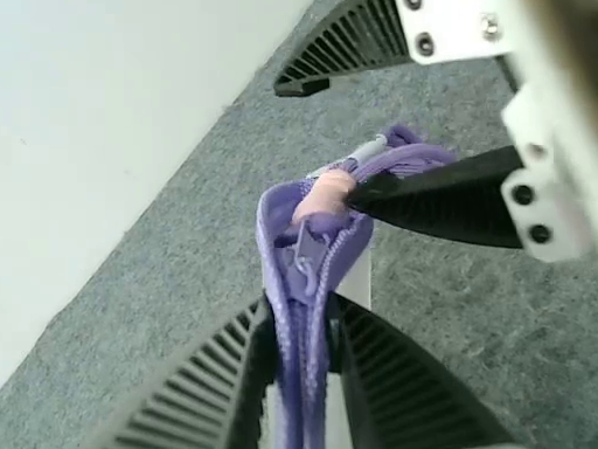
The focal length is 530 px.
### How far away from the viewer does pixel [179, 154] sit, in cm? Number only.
54.0

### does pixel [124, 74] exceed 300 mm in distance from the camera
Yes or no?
yes

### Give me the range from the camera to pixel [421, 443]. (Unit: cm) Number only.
8.0

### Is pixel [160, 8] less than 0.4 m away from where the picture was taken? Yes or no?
no

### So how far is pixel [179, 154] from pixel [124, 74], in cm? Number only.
9.5

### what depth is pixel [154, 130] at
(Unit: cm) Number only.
51.5

